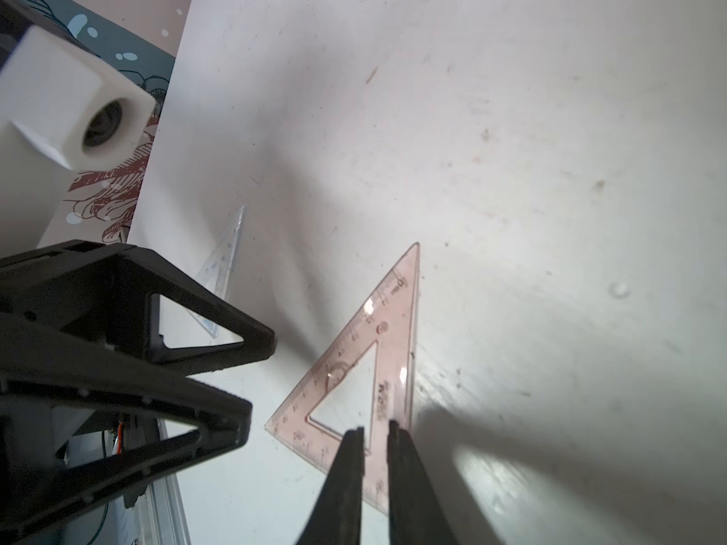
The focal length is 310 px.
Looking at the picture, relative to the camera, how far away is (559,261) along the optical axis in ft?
0.247

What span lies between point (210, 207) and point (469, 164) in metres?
0.213

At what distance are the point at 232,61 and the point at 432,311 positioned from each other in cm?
26.3

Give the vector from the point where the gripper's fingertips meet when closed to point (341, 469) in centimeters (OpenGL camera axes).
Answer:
(-0.8, 0.5, 2.0)

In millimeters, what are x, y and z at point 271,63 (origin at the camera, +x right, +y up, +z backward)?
(-59, 127, -200)

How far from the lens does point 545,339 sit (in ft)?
0.250

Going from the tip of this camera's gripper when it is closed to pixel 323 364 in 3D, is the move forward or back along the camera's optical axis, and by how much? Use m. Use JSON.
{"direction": "forward", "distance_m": 0.037}

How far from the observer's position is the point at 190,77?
337mm

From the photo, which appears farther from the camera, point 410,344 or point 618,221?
point 410,344

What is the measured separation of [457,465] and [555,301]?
5.3 centimetres

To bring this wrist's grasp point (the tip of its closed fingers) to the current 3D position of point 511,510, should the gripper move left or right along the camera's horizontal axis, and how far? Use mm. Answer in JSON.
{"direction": "right", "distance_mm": 36}

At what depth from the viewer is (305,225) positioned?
0.492 ft

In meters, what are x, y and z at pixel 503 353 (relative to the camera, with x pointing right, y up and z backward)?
(0.038, -0.021, -0.083)

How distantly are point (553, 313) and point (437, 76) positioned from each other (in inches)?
3.27

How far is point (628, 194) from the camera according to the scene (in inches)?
2.67

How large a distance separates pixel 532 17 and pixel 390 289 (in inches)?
3.46

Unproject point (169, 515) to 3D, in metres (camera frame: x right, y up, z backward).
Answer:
(-0.140, -0.164, -0.225)

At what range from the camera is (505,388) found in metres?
0.082

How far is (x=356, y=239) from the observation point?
0.126m

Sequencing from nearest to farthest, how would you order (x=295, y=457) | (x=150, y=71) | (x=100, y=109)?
(x=100, y=109) → (x=295, y=457) → (x=150, y=71)

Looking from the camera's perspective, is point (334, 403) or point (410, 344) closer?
point (410, 344)

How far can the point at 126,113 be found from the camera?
0.108 metres

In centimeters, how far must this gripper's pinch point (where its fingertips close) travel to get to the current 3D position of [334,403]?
3.3

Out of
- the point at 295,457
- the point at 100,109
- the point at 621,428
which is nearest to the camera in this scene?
the point at 621,428

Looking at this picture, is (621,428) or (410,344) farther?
(410,344)

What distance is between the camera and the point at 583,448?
0.229ft
